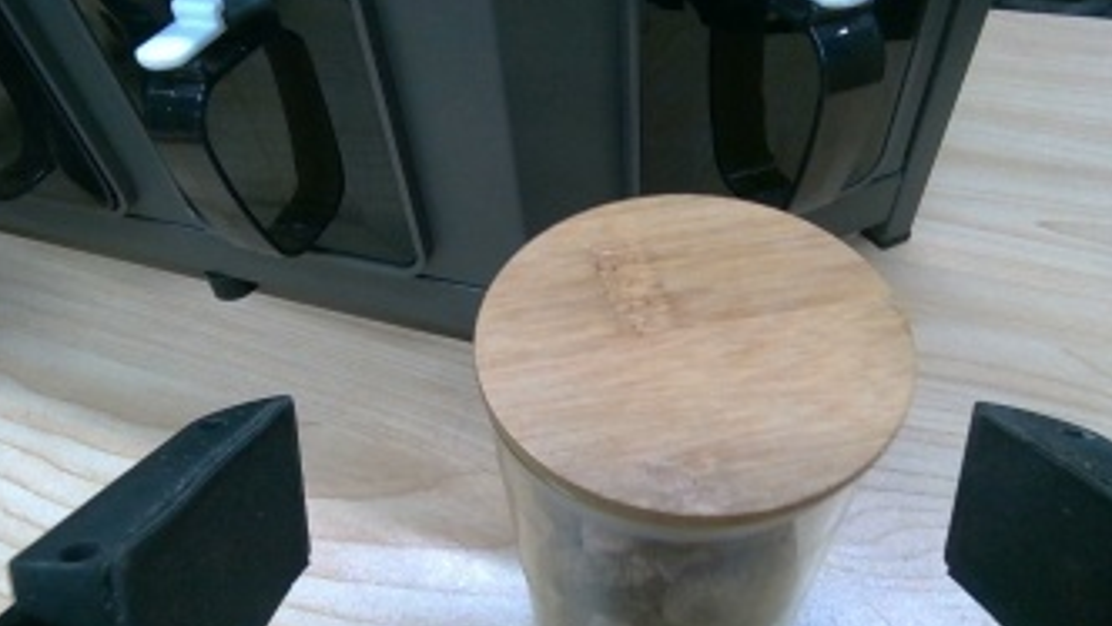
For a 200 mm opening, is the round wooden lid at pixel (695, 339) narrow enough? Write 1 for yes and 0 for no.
1
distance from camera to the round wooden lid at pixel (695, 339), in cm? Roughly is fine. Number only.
11
